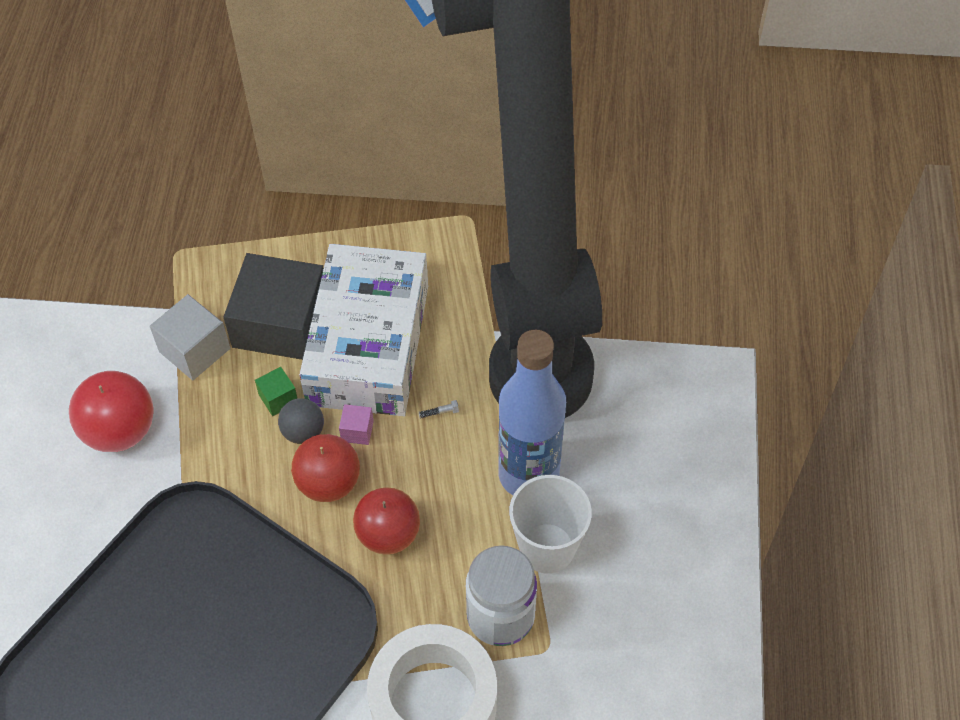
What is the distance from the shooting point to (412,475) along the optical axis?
1.36 m

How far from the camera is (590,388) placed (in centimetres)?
140.0

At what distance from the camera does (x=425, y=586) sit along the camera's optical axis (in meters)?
1.30

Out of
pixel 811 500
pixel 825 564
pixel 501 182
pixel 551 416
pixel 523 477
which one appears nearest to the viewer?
pixel 551 416

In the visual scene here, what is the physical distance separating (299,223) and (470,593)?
131.2 centimetres

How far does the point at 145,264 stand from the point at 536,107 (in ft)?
4.54

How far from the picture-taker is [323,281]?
55.69 inches

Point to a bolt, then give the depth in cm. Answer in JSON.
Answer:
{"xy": [440, 410], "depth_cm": 139.3}

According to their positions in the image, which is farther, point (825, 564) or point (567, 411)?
point (825, 564)

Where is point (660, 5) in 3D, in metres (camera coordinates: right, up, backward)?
(0.348, 0.683, -2.691)

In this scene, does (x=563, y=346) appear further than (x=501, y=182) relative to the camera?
No

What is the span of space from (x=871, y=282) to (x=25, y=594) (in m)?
1.54

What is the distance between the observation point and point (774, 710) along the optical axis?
174.4 centimetres

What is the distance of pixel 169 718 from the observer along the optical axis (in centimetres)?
123.5

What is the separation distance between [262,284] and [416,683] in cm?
43.3

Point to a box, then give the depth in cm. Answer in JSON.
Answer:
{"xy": [365, 329], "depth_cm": 138.3}

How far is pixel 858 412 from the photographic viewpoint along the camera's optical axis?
139.1cm

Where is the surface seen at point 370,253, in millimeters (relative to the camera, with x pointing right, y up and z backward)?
(-112, 109, -1433)

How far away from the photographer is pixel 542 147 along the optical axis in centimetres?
115.5
